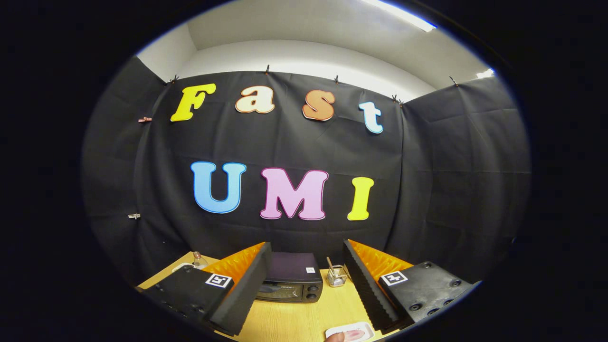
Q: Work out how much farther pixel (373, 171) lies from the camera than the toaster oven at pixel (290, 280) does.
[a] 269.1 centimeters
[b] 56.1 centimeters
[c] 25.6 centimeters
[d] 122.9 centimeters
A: [b] 56.1 centimeters
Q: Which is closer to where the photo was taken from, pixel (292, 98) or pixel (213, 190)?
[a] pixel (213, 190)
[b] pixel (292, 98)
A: [a] pixel (213, 190)
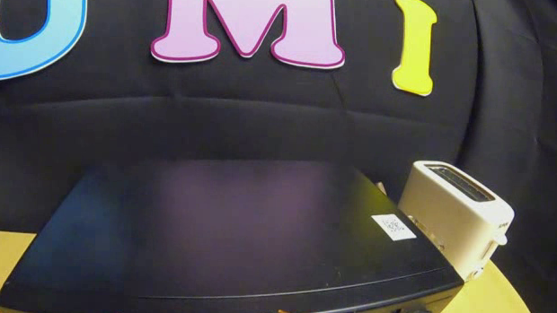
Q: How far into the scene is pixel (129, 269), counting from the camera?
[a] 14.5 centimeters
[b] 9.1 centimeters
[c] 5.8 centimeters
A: [a] 14.5 centimeters
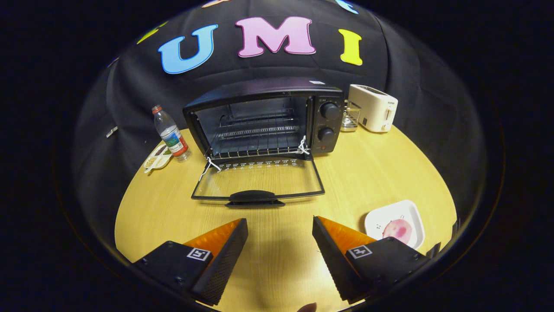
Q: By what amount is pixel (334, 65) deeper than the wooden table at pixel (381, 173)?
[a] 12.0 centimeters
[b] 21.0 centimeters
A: [b] 21.0 centimeters
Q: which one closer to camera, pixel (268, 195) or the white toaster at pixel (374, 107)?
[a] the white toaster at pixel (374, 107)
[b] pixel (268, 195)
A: [b] pixel (268, 195)
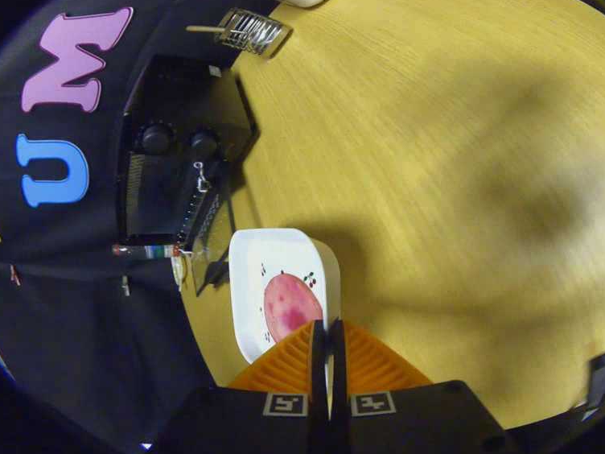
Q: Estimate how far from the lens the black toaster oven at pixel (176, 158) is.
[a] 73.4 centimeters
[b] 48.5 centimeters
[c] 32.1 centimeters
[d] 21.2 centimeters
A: [c] 32.1 centimeters
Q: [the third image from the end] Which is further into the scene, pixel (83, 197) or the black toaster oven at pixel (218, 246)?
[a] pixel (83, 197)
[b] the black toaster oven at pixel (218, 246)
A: [a] pixel (83, 197)
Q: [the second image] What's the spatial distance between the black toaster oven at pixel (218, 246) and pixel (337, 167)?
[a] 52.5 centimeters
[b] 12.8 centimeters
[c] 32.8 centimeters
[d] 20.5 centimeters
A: [d] 20.5 centimeters
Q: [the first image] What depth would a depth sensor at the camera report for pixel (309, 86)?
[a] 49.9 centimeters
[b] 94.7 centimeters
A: [b] 94.7 centimeters
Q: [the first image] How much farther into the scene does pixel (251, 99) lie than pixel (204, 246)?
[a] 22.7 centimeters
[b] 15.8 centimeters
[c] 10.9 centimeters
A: [b] 15.8 centimeters
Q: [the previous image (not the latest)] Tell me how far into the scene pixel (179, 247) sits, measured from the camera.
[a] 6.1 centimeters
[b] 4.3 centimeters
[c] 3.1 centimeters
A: [a] 6.1 centimeters
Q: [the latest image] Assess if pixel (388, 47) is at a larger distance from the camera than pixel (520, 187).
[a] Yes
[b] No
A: [a] Yes
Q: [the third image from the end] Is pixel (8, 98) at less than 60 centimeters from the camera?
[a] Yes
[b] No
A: [a] Yes
